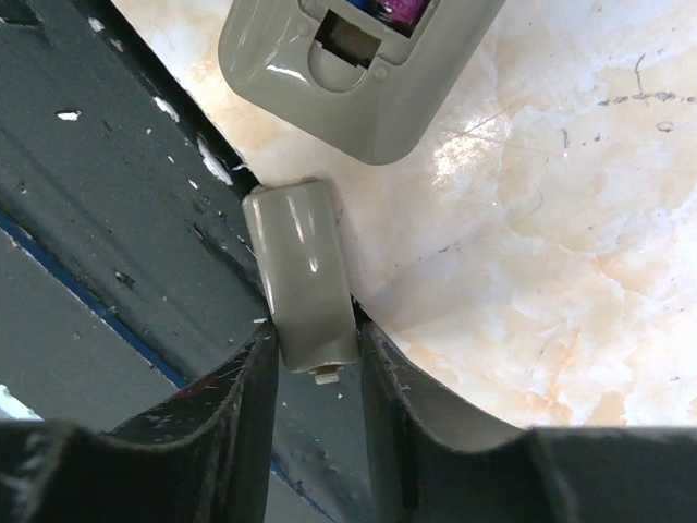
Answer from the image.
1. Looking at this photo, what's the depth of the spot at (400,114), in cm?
10.0
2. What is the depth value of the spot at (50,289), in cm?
13.9
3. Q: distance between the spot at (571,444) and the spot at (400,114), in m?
0.080
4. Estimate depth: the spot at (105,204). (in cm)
13.1
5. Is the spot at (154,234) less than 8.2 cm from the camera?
nope
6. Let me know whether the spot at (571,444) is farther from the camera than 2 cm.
yep
